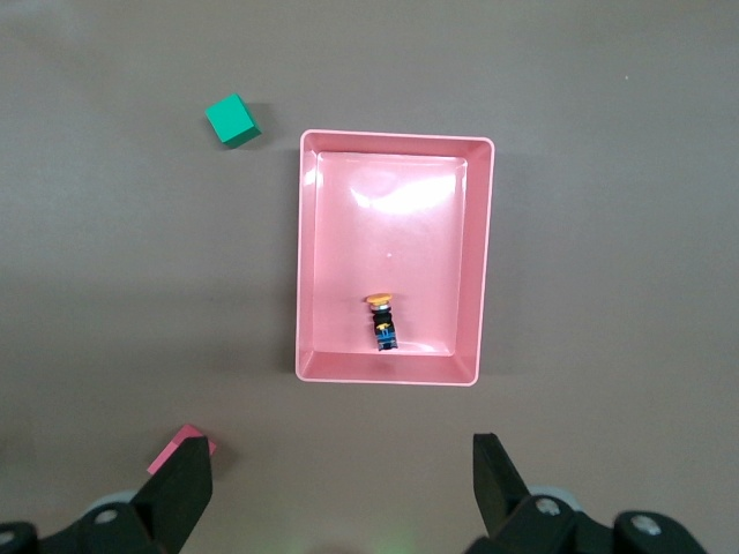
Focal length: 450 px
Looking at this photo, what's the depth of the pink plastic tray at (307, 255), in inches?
24.7 in
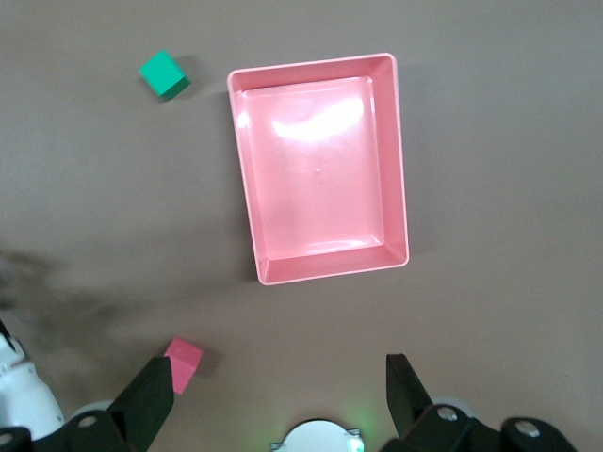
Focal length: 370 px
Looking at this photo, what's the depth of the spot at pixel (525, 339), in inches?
29.0 in
